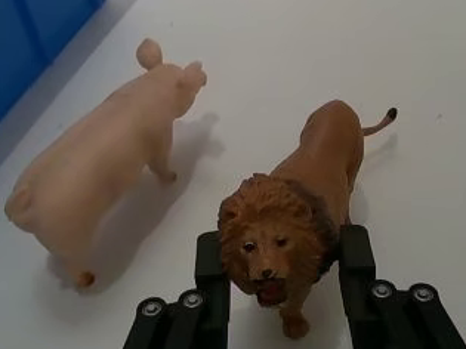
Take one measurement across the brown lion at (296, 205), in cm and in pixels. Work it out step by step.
Physical span: about 3.1 cm
Endpoints: (242, 183), (343, 224)
Span in the image = sqrt((343 - 242)^2 + (224 - 183)^2) = 109 px
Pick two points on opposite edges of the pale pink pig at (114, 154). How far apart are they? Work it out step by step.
Physical span: about 8.3 cm
Endpoints: (43, 246), (185, 65)
Span in the image = sqrt((185 - 43)^2 + (246 - 65)^2) = 230 px
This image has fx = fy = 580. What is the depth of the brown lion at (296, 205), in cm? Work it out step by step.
Depth = focal length * physical span / span in the image = 580 * 3.1 / 109 = 16.5 cm
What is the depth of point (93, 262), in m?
0.22
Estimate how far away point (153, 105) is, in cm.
21.3
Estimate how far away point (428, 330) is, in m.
0.14
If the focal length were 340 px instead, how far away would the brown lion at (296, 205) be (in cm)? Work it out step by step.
Depth = focal length * physical span / span in the image = 340 * 3.1 / 109 = 9.7 cm
